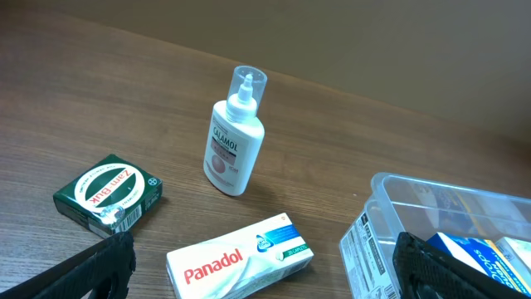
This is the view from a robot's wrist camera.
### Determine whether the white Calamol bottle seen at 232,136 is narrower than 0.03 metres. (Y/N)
N

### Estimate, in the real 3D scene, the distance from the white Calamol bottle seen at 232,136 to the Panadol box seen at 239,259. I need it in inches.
approximately 4.3 inches

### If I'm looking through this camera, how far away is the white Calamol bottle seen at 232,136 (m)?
approximately 0.254 metres

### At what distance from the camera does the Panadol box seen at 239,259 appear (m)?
approximately 0.219 metres

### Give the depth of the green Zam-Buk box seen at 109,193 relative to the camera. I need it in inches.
approximately 9.3 inches

